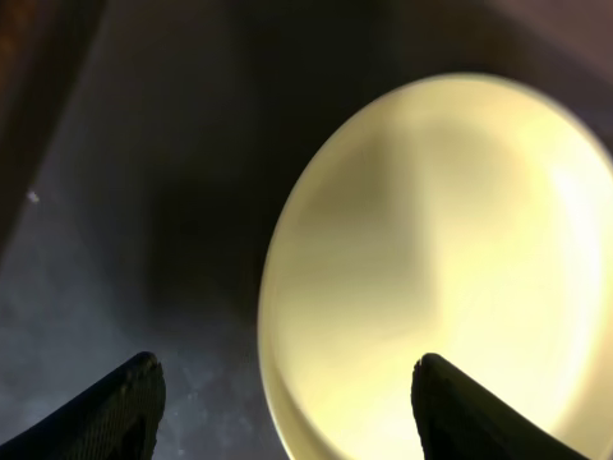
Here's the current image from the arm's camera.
The estimated depth of the surface at (221, 261) from the camera is 14.9 cm.
Comparing the surface at (598, 86) with the surface at (176, 153), the object at greater depth is the surface at (598, 86).
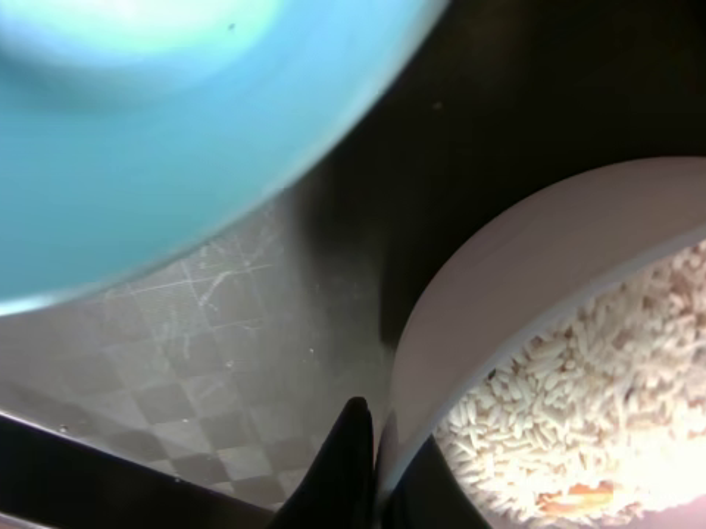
The estimated depth of the surface at (261, 360) from the camera is 11.2 cm.
Comparing the surface at (478, 366) with the surface at (46, 375), the object at greater depth is the surface at (46, 375).
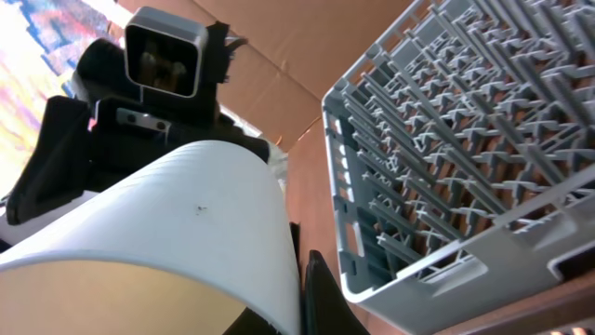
The estimated depth of the surface at (106, 26) from the camera is 79.5 cm.
Comparing the surface at (19, 291) with the surface at (514, 218), the object at greater depth is the surface at (514, 218).
